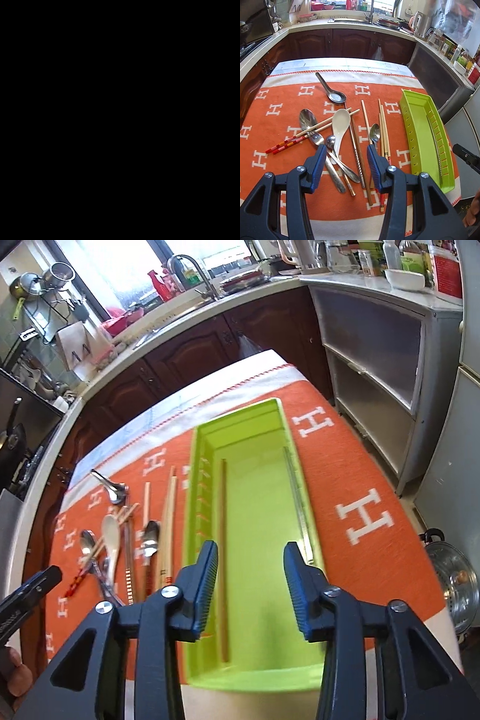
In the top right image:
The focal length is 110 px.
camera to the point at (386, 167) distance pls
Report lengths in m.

0.083 m

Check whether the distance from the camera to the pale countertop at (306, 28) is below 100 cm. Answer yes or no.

Yes

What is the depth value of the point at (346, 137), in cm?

25.1 cm

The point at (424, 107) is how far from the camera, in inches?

14.0 in

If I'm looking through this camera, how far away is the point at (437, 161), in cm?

24.8 cm

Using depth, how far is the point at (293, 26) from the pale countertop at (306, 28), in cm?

14.9 cm

